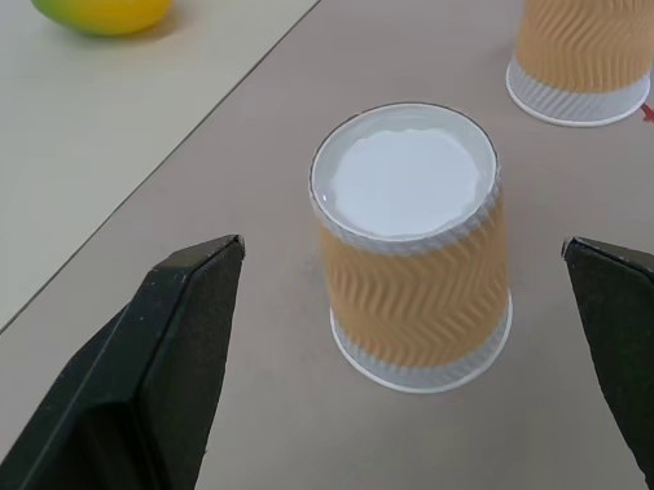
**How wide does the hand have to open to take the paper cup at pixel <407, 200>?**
5.6 centimeters

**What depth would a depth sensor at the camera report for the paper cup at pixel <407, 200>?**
14.4 centimeters

